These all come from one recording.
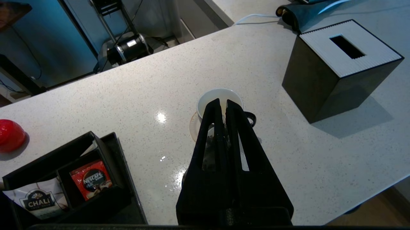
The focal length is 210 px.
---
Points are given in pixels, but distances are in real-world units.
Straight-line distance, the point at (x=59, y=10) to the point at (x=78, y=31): 17 centimetres.
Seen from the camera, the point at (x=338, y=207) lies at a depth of 38 centimetres.
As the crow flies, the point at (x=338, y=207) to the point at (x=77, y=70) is 202 centimetres.
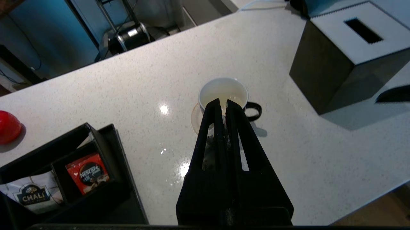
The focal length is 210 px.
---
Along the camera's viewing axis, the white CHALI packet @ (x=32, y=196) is 36 centimetres out.
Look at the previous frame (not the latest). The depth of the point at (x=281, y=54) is 60 centimetres.
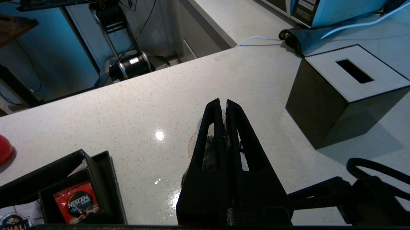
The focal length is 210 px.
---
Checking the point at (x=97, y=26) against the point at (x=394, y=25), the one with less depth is the point at (x=394, y=25).
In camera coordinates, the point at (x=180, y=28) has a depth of 147 centimetres.
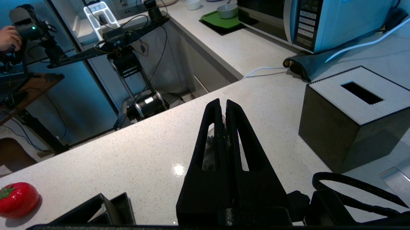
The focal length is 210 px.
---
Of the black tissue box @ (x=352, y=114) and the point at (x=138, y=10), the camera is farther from the point at (x=138, y=10).
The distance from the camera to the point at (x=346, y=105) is 36 centimetres.
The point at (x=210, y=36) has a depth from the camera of 101 centimetres.
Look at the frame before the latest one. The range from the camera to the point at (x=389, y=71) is 37 centimetres.
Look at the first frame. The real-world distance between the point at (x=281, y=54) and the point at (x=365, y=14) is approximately 34 centimetres.
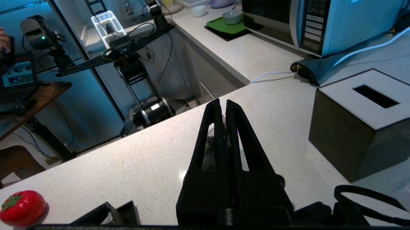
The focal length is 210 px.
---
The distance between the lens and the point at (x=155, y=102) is 143 centimetres.
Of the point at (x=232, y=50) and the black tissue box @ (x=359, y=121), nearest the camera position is the black tissue box @ (x=359, y=121).
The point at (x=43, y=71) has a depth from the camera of 128 centimetres.
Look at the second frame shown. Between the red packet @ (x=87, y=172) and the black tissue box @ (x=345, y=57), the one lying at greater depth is the red packet.
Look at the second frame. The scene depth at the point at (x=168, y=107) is 50 centimetres.
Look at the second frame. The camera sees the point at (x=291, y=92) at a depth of 49 centimetres.
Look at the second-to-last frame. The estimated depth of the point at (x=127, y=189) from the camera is 50 centimetres.
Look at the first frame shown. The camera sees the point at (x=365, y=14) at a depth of 66 centimetres.
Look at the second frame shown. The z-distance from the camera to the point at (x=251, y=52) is 56 centimetres.
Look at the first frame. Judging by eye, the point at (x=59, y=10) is 139 centimetres from the camera.
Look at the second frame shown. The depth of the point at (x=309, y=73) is 43 centimetres.
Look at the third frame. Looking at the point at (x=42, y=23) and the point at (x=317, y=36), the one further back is the point at (x=42, y=23).
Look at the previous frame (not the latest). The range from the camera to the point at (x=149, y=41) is 157 centimetres.
